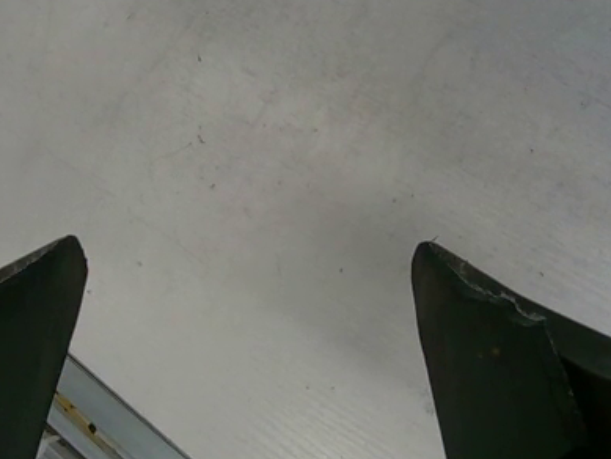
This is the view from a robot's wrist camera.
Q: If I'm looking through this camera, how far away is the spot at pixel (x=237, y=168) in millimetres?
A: Roughly 379 mm from the viewpoint.
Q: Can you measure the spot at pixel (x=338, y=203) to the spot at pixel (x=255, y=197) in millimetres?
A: 51 mm or so.
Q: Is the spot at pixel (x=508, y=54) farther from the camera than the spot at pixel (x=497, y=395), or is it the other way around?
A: That would be the spot at pixel (x=508, y=54).
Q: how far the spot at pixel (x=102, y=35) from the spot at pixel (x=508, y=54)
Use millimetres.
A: roughly 272 mm
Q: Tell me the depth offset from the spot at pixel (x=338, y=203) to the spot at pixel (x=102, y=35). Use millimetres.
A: Around 61 mm deeper.
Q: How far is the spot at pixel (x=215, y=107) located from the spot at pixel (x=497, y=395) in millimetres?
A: Looks like 322 mm.
